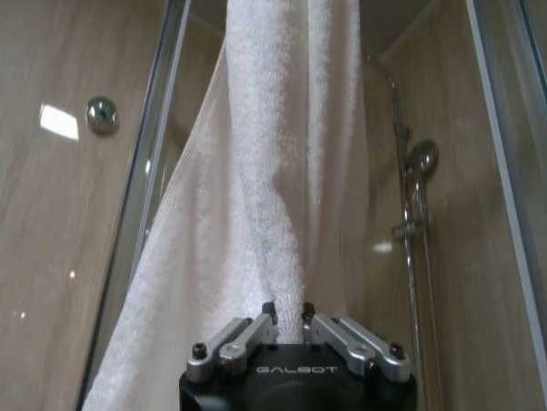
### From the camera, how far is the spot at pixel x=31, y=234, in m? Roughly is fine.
0.76 m

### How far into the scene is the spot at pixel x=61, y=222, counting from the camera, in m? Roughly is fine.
0.80 m

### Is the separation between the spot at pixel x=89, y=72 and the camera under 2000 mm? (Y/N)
Y

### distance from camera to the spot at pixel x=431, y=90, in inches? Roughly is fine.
41 in

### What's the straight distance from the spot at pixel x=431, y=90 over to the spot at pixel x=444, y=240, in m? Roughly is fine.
0.42 m

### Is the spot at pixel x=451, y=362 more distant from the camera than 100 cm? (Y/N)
N

